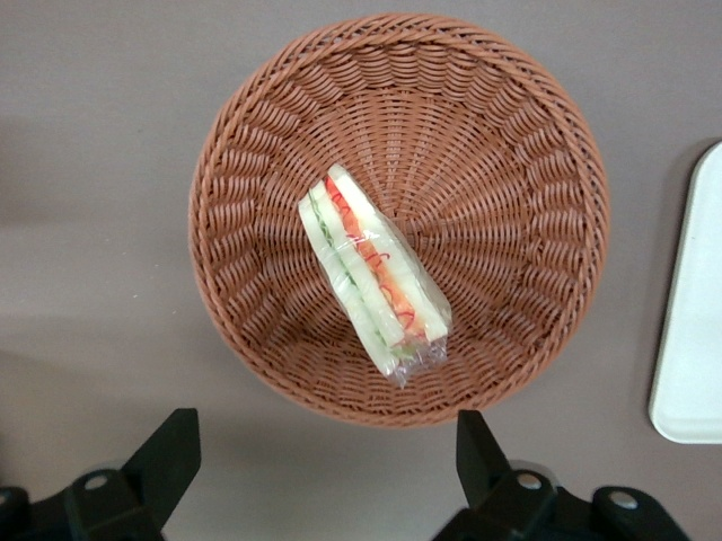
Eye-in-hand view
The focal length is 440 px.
Q1. Quick one: depth of the basket at (508, 169) in meters?
A1. 0.327m

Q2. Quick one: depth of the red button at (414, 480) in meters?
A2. Not in view

